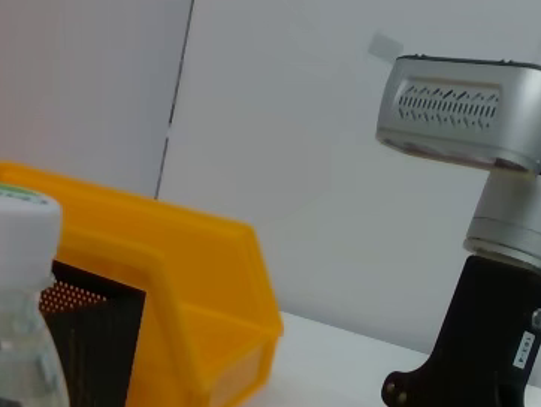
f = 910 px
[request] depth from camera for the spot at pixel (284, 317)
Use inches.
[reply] 33.7
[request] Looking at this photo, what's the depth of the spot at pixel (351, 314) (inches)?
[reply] 34.6
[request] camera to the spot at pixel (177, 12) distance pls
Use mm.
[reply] 875
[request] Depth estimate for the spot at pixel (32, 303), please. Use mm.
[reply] 214
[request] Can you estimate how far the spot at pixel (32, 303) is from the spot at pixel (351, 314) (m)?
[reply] 0.684
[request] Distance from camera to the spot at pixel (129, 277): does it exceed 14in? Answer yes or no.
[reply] Yes.
